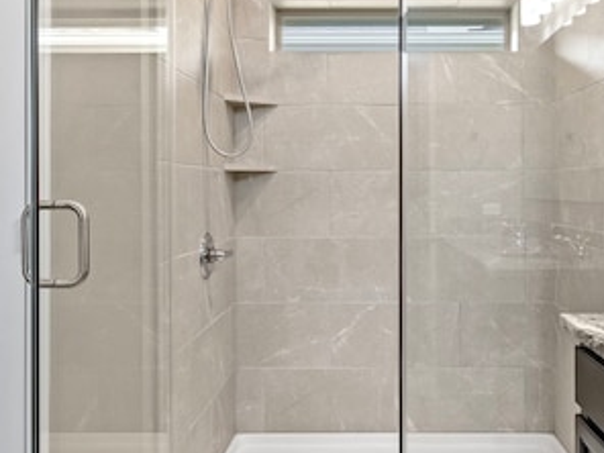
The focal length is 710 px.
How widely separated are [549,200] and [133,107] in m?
1.23

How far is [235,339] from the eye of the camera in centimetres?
325

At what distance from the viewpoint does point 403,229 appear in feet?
7.15

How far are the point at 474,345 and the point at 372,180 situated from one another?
3.79 feet

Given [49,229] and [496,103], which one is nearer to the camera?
[49,229]

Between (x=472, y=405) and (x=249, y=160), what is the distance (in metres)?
1.49

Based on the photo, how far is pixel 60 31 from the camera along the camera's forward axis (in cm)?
141

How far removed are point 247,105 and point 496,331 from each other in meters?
1.43

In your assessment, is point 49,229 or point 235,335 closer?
point 49,229

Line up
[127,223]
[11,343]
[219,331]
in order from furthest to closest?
1. [219,331]
2. [11,343]
3. [127,223]

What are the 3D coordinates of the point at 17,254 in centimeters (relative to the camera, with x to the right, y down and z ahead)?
(-80, 7, 210)

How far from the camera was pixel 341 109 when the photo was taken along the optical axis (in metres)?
3.14

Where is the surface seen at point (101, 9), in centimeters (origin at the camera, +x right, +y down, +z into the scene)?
(-43, -48, 158)

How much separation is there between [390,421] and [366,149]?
4.02ft

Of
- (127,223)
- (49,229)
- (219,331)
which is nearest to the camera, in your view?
(49,229)

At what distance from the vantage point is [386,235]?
319 centimetres

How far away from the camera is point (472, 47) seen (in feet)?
6.82

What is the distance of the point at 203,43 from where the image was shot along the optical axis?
2623 millimetres

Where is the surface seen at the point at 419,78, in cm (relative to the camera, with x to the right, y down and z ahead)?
(36, -46, 213)

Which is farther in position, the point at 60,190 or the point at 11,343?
the point at 11,343

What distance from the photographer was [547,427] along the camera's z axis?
2224 mm

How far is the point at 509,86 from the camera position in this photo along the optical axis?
208 cm

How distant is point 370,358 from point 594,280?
52.4 inches
